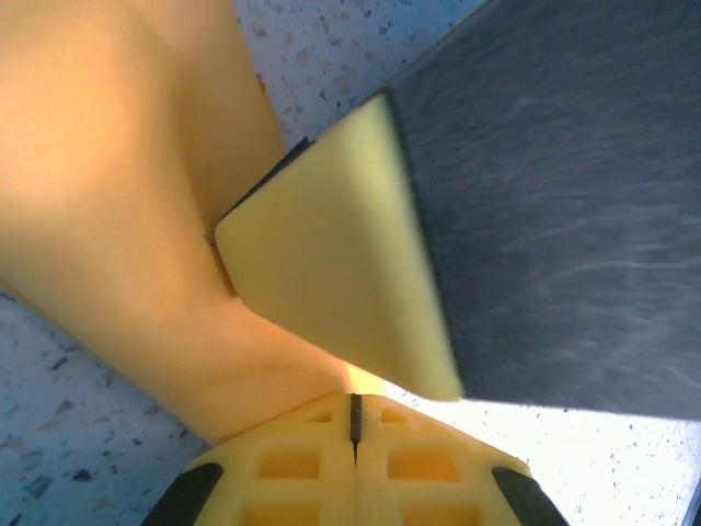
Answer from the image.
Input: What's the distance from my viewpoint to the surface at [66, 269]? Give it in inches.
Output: 2.4 inches
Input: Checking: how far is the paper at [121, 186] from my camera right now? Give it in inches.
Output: 2.5 inches
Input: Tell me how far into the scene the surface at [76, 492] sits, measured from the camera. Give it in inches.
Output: 2.6 inches
